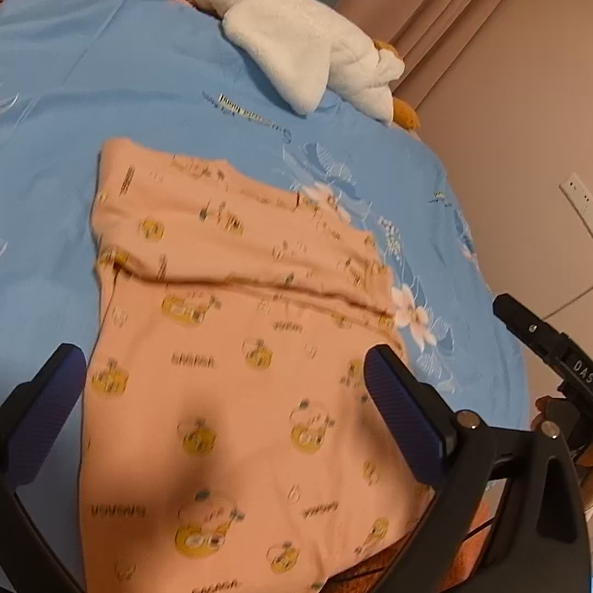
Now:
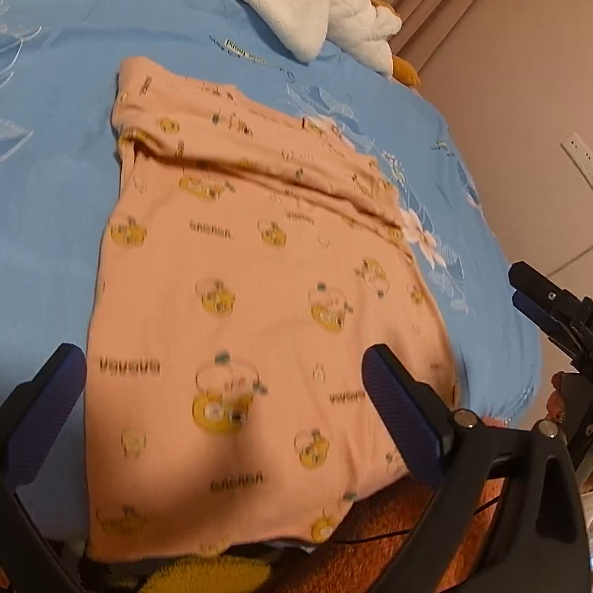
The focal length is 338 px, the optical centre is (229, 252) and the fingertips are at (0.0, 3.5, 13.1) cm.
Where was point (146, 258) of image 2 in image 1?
[128, 405]
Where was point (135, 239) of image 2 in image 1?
[117, 386]
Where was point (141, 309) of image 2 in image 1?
[125, 459]
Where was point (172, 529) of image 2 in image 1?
out of view
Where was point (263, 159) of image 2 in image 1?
[252, 267]
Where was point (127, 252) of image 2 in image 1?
[109, 402]
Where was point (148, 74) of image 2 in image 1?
[131, 163]
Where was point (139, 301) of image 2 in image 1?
[123, 452]
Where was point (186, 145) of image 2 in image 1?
[169, 263]
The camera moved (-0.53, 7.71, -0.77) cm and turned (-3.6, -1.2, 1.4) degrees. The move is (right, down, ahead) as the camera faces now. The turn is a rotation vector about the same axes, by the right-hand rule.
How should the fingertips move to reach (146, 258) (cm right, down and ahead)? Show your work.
Same point in image 1: (128, 405)
Lens distortion: too large to triangulate
Estimated depth ≈ 19.3 cm
Right of the camera = (x - centre x) · depth / focal length = (146 - 229) · 19.3 / 338 = -4.7 cm
Down from the camera = (y - centre y) · depth / focal length = (258 - 252) · 19.3 / 338 = 0.3 cm
From the fingertips = (right, down, depth) - fingertips = (-4.7, 0.3, 19.3) - (0.0, 3.5, 13.1) = (-4.7, -3.2, 6.2) cm
Would closing now pinch that exact spot? no
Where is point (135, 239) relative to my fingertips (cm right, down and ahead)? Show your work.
Same point in image 1: (117, 386)
Lens distortion: too large to triangulate
Estimated depth ≈ 19.7 cm
Right of the camera = (x - centre x) · depth / focal length = (135 - 229) · 19.7 / 338 = -5.5 cm
Down from the camera = (y - centre y) · depth / focal length = (239 - 252) · 19.7 / 338 = -0.8 cm
From the fingertips = (right, down, depth) - fingertips = (-5.5, -0.8, 19.7) - (0.0, 3.5, 13.1) = (-5.5, -4.3, 6.6) cm
Would closing now pinch that exact spot? no
